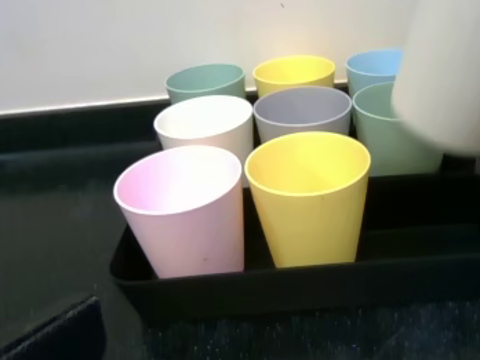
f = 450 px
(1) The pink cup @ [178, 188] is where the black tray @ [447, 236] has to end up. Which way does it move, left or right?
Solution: left
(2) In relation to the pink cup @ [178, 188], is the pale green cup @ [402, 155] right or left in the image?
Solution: right
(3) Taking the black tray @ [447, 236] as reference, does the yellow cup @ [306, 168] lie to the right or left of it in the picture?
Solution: left
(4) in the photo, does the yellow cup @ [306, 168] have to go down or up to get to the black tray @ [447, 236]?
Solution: down
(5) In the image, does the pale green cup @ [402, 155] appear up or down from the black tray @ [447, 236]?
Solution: up
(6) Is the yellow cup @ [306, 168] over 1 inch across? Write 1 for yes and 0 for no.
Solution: 1
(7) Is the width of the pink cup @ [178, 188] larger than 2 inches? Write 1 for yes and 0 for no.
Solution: 1
